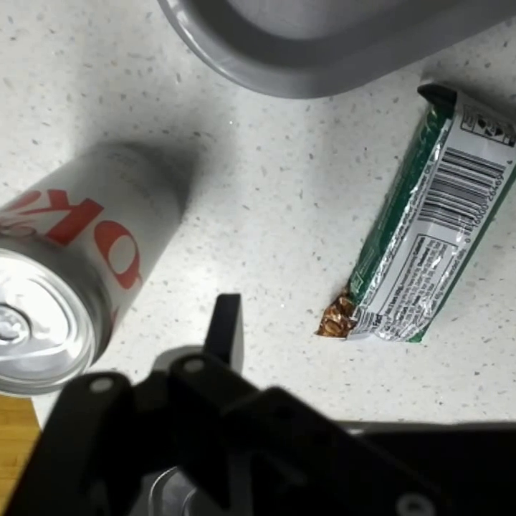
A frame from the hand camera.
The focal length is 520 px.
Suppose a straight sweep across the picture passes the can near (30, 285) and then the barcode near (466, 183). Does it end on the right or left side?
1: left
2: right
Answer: 2
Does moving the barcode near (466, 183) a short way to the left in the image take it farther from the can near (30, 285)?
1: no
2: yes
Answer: 1
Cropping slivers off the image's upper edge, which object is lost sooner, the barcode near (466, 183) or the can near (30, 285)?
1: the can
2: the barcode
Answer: 2
